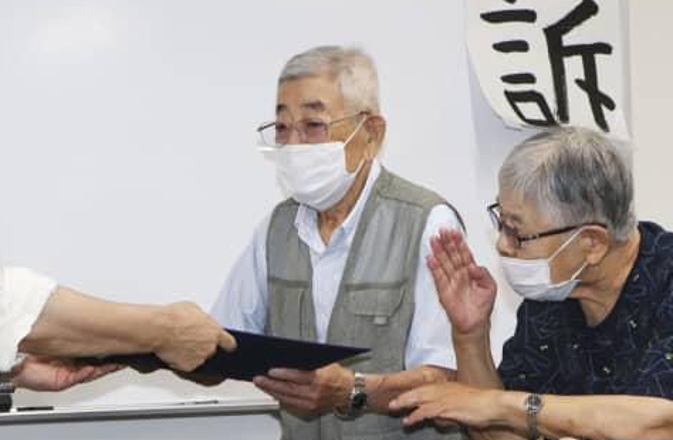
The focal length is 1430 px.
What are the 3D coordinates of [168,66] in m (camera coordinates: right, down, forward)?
(-0.44, -0.40, 3.71)

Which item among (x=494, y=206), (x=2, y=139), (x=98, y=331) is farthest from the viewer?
(x=2, y=139)

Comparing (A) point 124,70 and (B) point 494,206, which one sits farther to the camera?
(A) point 124,70

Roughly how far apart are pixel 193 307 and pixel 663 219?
2084 mm

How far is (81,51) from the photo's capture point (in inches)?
143

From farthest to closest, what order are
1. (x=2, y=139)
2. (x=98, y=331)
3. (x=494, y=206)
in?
(x=2, y=139) → (x=494, y=206) → (x=98, y=331)

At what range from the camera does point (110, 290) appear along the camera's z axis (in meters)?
3.63

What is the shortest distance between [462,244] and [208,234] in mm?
1112

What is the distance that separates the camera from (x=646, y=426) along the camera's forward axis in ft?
7.84

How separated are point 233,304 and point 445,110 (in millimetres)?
1188

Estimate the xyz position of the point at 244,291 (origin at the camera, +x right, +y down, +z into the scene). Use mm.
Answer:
(-194, 152, 3019)

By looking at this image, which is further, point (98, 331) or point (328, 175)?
point (328, 175)

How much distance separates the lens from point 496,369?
9.14 ft

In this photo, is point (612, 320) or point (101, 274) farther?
point (101, 274)

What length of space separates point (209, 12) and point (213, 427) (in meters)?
1.10

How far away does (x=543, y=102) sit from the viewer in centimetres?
396

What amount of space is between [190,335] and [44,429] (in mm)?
1381

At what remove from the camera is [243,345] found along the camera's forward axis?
2.44 meters

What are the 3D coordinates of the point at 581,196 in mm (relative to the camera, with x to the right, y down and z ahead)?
(428, -41, 2526)

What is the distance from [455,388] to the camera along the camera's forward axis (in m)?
2.63

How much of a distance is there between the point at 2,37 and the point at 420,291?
1.38 metres

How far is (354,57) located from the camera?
3008mm

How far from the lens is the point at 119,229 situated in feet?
12.0
